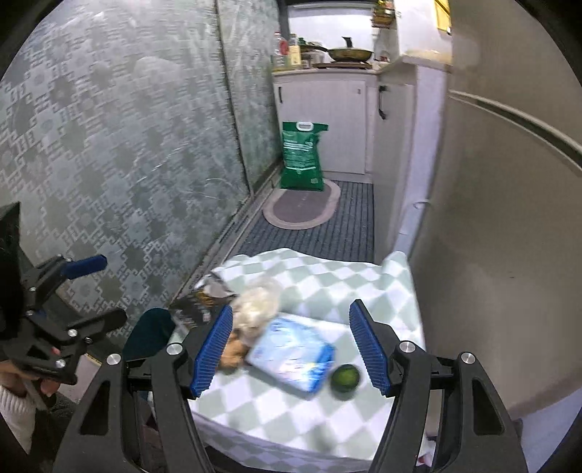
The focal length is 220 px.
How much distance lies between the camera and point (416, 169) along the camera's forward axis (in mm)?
395

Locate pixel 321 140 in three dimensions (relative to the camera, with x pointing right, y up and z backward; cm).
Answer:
(19.1, 64.0, -125.1)

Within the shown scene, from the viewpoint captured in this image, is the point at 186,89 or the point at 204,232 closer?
the point at 186,89

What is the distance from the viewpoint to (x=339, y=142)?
1.230 metres

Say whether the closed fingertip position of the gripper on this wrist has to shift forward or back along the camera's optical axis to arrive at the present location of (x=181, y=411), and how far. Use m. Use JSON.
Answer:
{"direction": "back", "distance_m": 0.086}

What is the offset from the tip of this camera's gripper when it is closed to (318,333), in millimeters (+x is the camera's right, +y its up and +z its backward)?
(29, -58, -96)

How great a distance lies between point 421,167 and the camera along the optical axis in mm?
389

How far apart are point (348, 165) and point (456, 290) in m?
1.217

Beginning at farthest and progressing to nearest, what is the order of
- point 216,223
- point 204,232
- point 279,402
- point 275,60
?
point 275,60 → point 216,223 → point 204,232 → point 279,402

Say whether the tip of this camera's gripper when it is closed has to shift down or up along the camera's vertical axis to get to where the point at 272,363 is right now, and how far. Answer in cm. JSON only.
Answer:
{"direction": "down", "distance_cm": 7.5}

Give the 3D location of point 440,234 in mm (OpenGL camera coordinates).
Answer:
(274, 19, -342)

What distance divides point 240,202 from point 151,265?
0.562m

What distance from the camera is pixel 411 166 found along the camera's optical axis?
396 mm

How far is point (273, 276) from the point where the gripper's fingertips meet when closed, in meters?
0.163

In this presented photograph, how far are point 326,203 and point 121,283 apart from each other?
1.052 metres

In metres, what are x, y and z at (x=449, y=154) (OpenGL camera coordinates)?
(0.269, 0.154, -0.284)

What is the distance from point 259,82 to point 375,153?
769 millimetres

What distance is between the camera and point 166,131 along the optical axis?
1.687 ft

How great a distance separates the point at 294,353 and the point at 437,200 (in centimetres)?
37.1

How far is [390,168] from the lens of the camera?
1.832ft

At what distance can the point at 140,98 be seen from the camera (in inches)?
15.25

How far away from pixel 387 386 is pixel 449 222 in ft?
1.127

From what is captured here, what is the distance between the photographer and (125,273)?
1.514 ft

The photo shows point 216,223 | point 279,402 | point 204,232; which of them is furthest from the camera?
point 216,223

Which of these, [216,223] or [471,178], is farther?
[216,223]

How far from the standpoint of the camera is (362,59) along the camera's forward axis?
1002 millimetres
